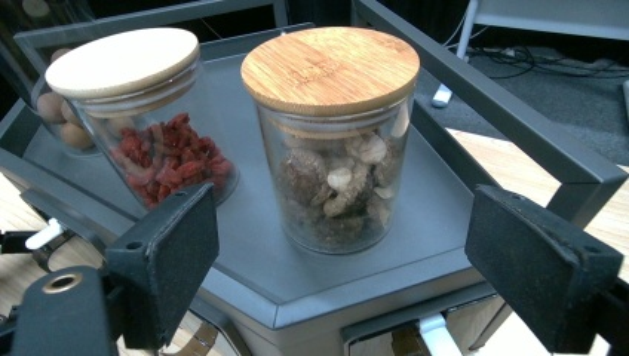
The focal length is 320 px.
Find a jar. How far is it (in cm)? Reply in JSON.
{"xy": [331, 76], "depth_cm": 11.2}
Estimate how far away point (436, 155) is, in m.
0.21
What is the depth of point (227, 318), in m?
0.15
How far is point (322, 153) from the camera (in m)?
0.12
